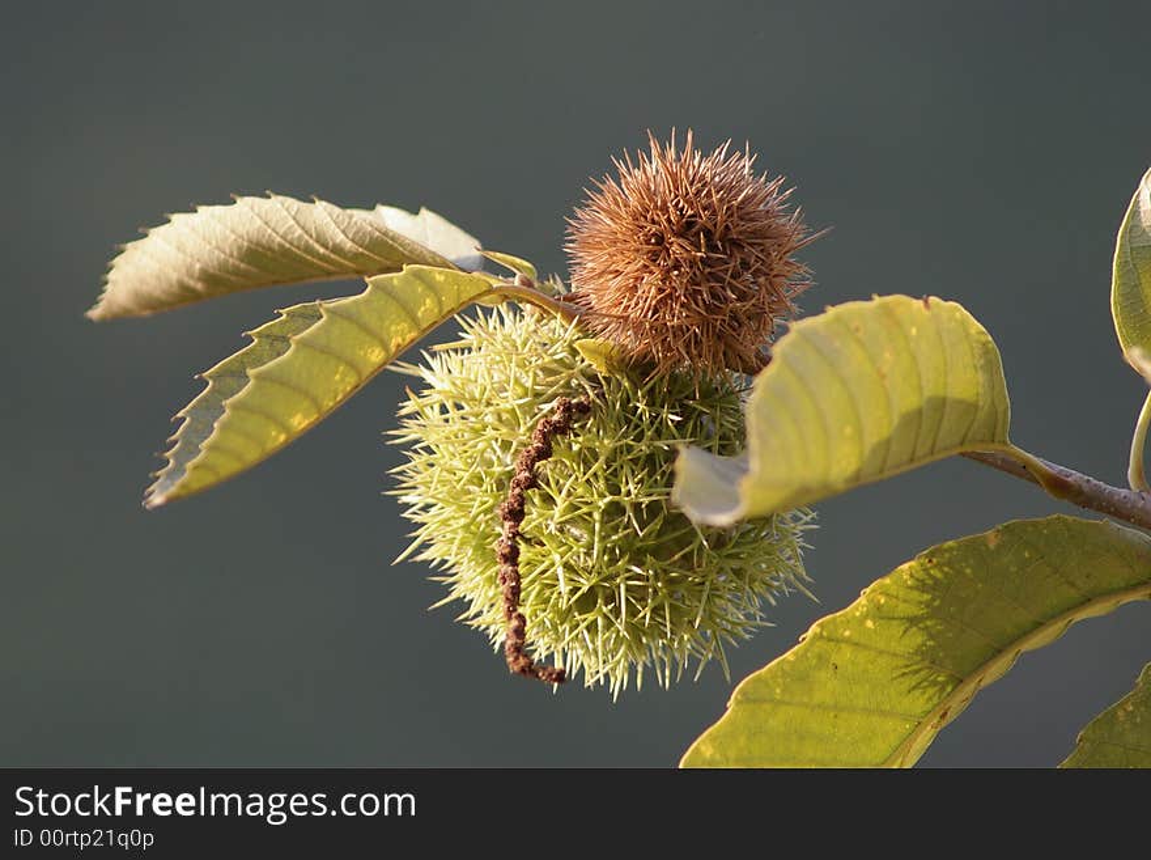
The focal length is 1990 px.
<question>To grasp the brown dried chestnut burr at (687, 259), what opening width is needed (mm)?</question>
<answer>43 mm.</answer>
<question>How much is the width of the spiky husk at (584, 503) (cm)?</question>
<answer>8.3 cm.</answer>
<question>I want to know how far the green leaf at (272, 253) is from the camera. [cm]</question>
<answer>36.6 cm.</answer>
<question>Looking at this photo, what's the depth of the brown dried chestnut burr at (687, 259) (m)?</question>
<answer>0.363 m.</answer>
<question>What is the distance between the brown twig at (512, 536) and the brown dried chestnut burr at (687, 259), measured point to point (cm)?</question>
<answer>6.0 cm.</answer>
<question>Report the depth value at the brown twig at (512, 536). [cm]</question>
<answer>35.2 cm.</answer>
